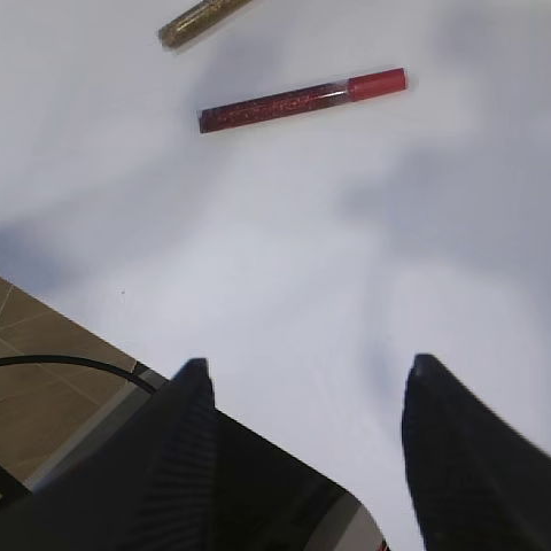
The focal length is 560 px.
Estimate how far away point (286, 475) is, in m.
0.652
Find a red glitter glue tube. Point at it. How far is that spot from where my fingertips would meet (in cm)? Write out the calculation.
Where the fingertips would meet: at (305, 372), depth ≈ 12.1 cm
Red glitter glue tube: at (358, 88), depth ≈ 33.4 cm
Forward = object depth - fingertip depth = 33.4 - 12.1 = 21.3 cm
Right of the fingertips ≈ 3.0 cm
Down from the fingertips ≈ -12.3 cm
Total distance = √(forward² + right² + down²) = √(21.3² + 3.0² + (-12.3)²) = 24.8 cm
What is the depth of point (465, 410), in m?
0.093
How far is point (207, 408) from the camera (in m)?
0.109
